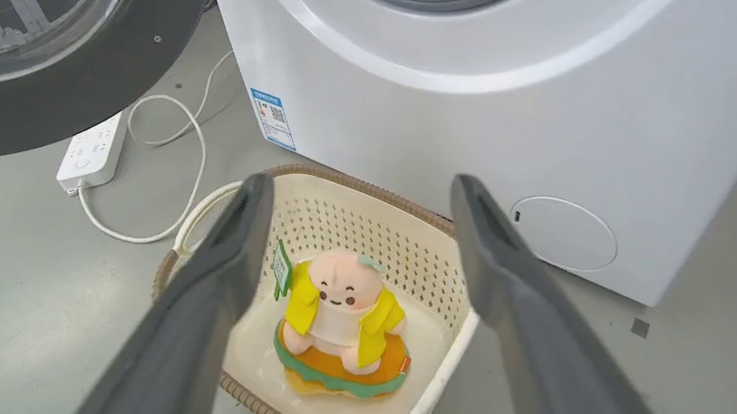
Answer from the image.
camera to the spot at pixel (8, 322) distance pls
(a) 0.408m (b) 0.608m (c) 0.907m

b

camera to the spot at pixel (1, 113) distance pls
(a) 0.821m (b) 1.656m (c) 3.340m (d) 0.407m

d

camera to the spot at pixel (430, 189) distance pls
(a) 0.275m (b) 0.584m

b

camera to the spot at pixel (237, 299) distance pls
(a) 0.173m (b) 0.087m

b

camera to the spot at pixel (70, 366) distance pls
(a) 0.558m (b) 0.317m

a

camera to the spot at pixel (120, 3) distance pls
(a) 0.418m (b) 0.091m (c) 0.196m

a

